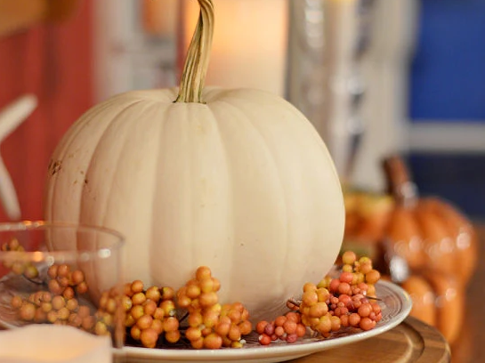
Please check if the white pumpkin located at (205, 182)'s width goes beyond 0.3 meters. no
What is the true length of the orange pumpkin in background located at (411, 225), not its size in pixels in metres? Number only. 0.14
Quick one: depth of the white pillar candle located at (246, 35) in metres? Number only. 1.49
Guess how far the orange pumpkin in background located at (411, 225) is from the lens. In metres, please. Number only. 1.51
